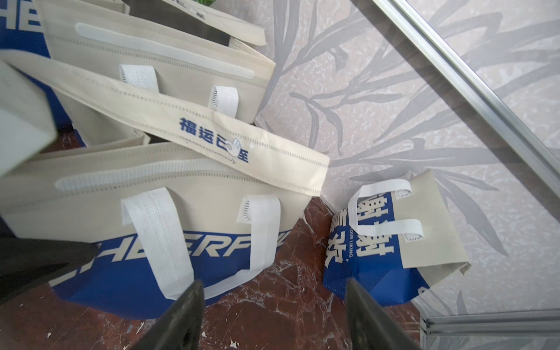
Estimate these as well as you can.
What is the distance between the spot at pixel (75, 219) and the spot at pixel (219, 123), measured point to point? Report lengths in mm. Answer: Approx. 102 millimetres
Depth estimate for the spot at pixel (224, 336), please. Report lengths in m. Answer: Approx. 0.308 metres
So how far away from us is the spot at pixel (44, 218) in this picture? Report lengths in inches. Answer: Approx. 4.3 inches
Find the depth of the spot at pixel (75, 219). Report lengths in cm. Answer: Approx. 11.9 centimetres
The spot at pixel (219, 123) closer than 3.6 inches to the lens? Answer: Nope
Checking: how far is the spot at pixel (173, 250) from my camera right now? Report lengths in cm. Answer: Approx. 14.5 centimetres
